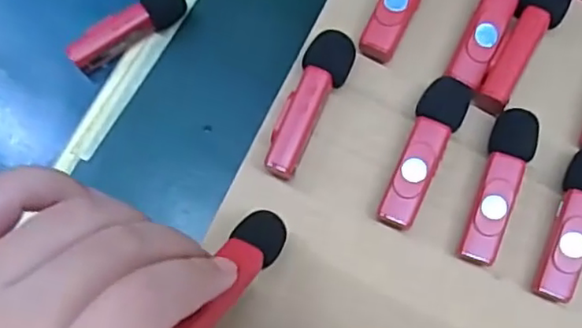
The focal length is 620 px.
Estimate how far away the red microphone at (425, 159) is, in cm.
25.7
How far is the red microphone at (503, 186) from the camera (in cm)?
25.7
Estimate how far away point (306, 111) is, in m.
0.248
